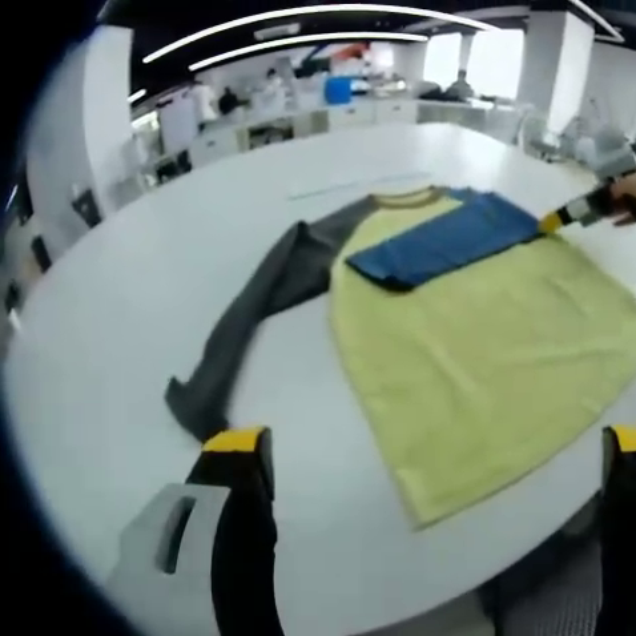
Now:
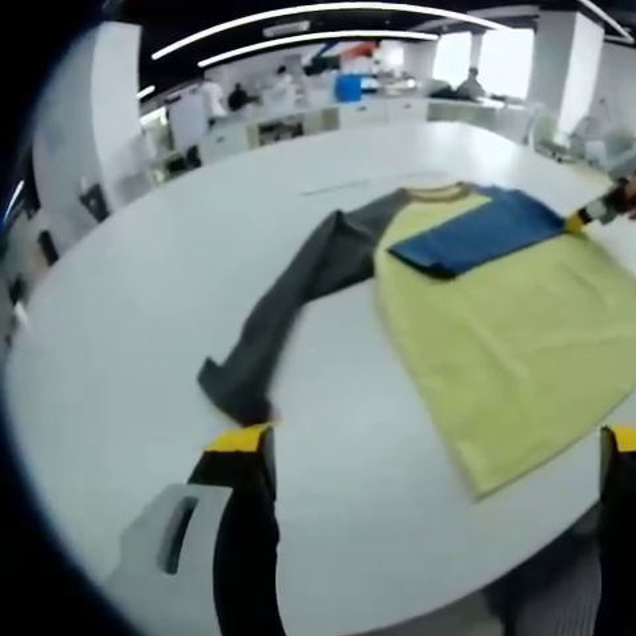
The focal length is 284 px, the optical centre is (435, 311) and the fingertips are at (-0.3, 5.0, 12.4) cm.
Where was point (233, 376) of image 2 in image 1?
[196, 395]
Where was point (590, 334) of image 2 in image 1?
[565, 344]
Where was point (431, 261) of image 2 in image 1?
[386, 273]
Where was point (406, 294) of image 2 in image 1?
[358, 309]
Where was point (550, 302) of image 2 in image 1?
[518, 313]
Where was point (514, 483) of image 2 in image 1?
[460, 513]
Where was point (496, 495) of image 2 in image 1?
[440, 525]
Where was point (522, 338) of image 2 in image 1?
[483, 354]
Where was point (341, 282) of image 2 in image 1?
[301, 296]
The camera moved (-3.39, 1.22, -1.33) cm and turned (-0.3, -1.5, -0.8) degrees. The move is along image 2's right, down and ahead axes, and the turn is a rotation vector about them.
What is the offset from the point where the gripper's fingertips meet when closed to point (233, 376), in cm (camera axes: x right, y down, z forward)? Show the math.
Match in image 1: (196, 395)
Lens distortion: too large to triangulate
Depth ≈ 19.3 cm
Right of the camera ≈ -17.3 cm
Down from the camera ≈ 5.5 cm
Offset = (right, down, depth) − fingertips = (-17.3, 5.5, 19.3) − (-0.3, 5.0, 12.4) = (-17.0, 0.5, 6.9) cm
Is that point where the fingertips would close? no
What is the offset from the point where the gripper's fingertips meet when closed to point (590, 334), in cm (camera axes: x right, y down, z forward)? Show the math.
Match in image 1: (565, 344)
Lens distortion: too large to triangulate
Depth ≈ 26.4 cm
Right of the camera ≈ 16.1 cm
Down from the camera ≈ 2.4 cm
Offset = (right, down, depth) − fingertips = (16.1, 2.4, 26.4) − (-0.3, 5.0, 12.4) = (16.4, -2.6, 14.0) cm
Is that point where the fingertips would close? no
